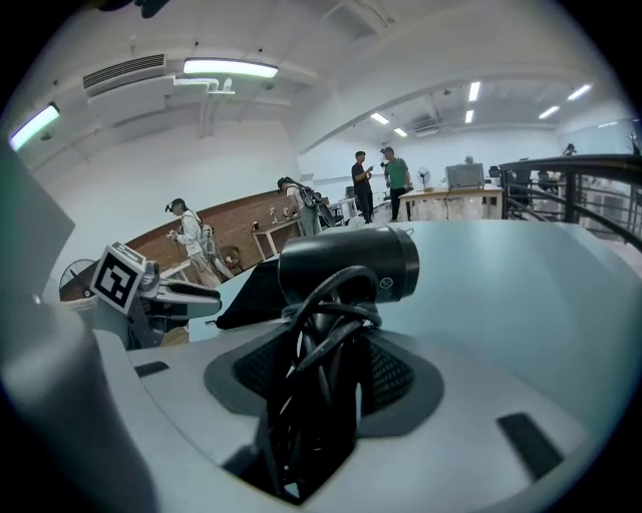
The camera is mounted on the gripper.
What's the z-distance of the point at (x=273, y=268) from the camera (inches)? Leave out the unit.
19.5
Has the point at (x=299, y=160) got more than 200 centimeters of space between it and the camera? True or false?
True
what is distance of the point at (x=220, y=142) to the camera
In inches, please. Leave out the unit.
83.4
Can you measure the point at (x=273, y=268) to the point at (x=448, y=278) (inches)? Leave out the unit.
18.8
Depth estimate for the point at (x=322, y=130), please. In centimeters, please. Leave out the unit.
242.7
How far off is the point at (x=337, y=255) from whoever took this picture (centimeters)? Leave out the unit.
10.9
